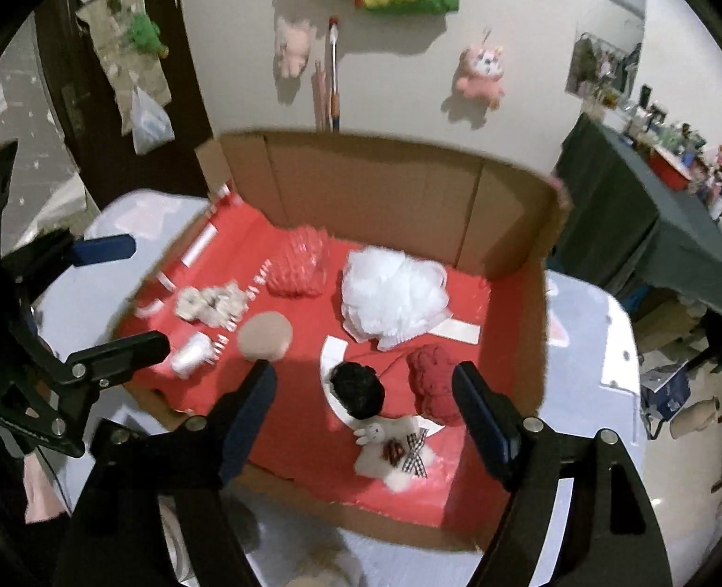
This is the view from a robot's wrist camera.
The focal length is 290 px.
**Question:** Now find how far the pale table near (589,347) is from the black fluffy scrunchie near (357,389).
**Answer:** 25.6 centimeters

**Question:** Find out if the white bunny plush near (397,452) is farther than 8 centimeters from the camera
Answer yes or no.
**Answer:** Yes

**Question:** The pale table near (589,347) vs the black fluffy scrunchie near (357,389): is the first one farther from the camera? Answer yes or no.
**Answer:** Yes

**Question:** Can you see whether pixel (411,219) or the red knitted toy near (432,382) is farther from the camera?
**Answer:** Pixel (411,219)

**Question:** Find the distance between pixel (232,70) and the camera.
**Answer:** 101.0 centimeters

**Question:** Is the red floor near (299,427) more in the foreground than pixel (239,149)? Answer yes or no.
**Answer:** Yes

